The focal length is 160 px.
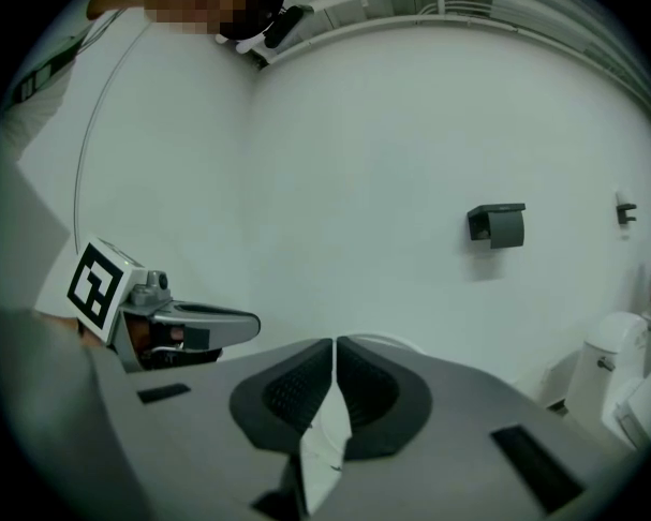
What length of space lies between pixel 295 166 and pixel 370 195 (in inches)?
15.33

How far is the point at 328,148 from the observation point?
2.042 feet

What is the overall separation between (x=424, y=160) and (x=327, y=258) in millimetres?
531

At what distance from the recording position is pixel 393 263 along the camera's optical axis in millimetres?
543

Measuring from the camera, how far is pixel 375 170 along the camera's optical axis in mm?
551

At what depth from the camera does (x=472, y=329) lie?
42.8 cm

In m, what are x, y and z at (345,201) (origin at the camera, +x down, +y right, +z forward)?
(-0.231, 0.078, 0.602)

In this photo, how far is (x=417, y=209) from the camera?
19.72 inches

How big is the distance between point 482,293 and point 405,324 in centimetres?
29.7

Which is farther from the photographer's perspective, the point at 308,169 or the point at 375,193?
the point at 308,169

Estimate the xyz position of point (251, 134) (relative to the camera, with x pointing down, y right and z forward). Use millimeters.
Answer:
(-791, -476, 822)

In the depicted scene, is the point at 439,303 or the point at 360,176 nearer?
the point at 439,303

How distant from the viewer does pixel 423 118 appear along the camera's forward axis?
1.500ft

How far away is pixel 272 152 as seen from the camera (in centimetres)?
74.7

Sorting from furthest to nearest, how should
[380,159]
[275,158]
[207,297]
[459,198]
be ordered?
[275,158] → [207,297] → [380,159] → [459,198]

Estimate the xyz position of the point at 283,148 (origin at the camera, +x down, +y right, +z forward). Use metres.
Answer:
(-0.570, -0.219, 0.718)

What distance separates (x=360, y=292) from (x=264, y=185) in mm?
697

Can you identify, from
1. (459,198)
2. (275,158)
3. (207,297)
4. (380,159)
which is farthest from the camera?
(275,158)

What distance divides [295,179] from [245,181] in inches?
14.34

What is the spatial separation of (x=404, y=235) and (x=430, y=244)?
0.10 metres

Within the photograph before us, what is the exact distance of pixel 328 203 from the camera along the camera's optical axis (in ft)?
2.07

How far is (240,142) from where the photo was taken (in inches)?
31.83

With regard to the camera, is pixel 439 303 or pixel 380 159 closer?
pixel 439 303
